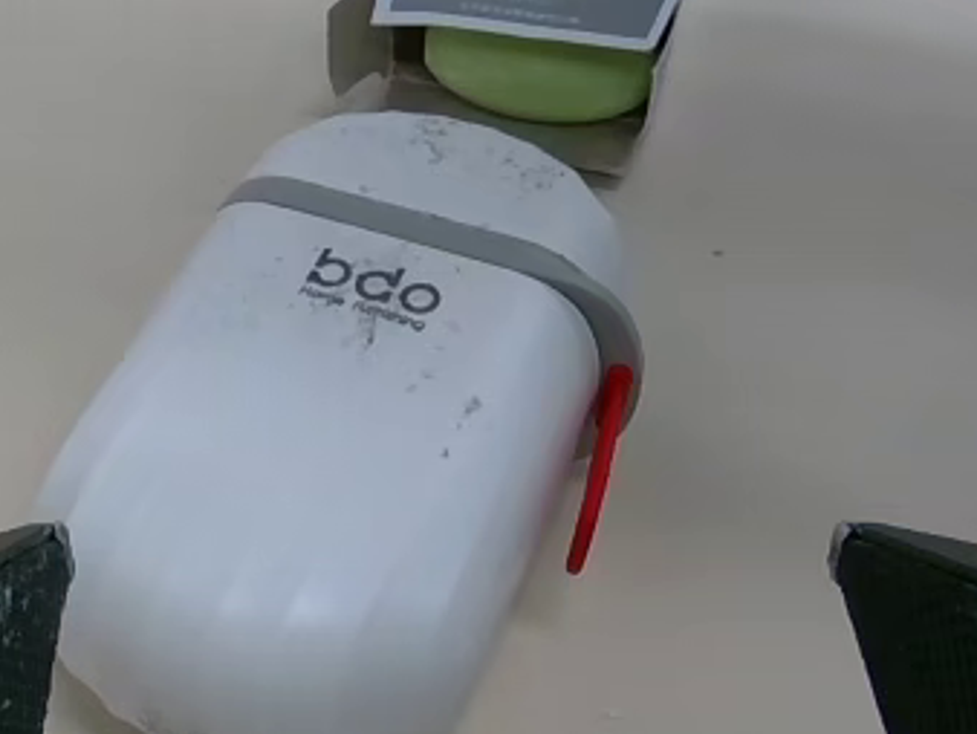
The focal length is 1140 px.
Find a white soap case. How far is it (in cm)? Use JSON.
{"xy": [307, 484], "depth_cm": 14.3}
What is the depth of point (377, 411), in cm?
14.9
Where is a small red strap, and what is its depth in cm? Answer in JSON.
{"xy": [617, 391], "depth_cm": 17.3}
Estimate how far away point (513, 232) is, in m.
0.17
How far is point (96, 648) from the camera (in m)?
0.14
